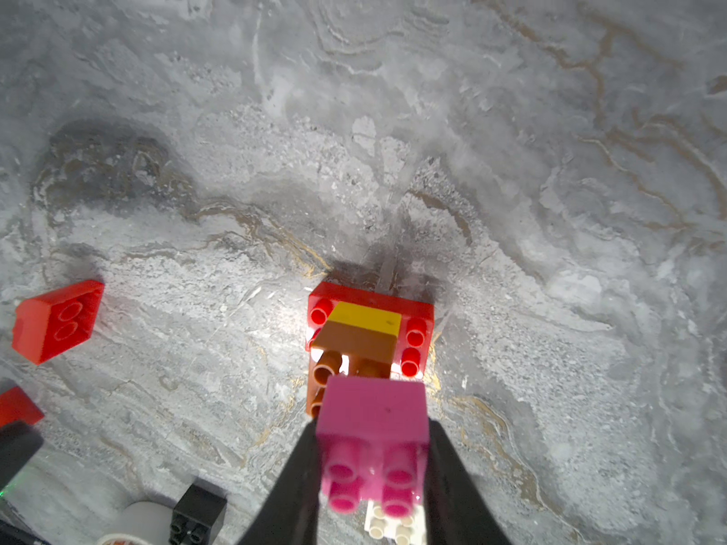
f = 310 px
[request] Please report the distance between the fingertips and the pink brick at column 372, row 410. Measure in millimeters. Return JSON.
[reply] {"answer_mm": 11}
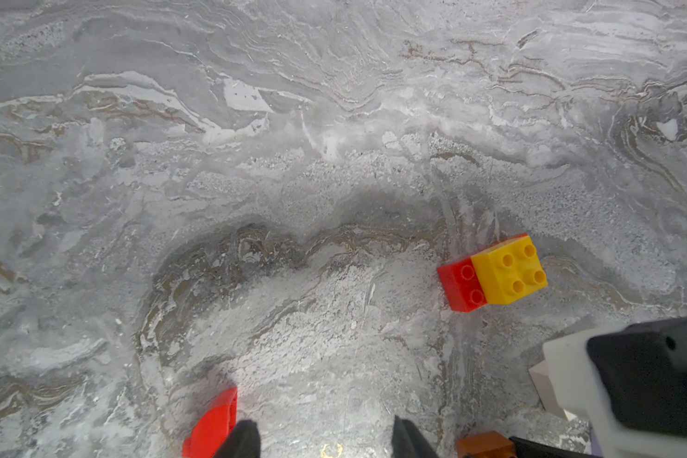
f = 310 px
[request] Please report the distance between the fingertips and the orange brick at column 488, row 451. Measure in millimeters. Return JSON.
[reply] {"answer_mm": 157}
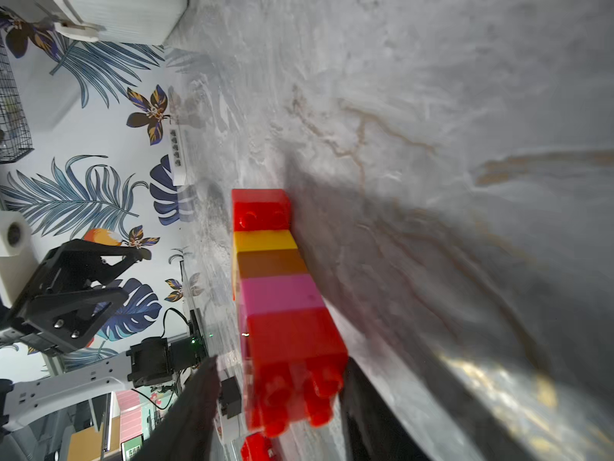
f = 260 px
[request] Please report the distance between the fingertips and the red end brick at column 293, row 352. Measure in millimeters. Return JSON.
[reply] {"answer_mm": 19}
